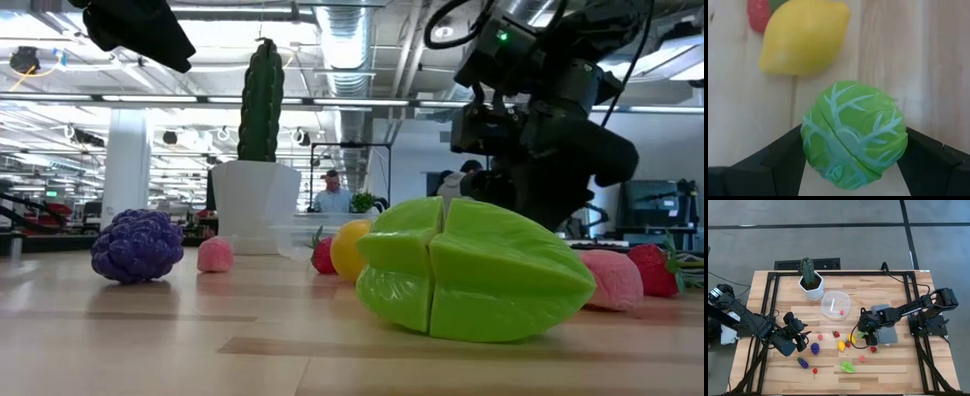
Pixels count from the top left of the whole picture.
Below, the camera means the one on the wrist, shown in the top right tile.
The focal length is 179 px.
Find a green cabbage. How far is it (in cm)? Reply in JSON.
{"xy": [854, 135], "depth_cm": 7.4}
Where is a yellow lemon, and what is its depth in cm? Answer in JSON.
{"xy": [803, 37], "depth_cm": 9.4}
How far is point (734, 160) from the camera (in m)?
0.129
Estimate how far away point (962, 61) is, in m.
0.120
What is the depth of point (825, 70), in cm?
12.9
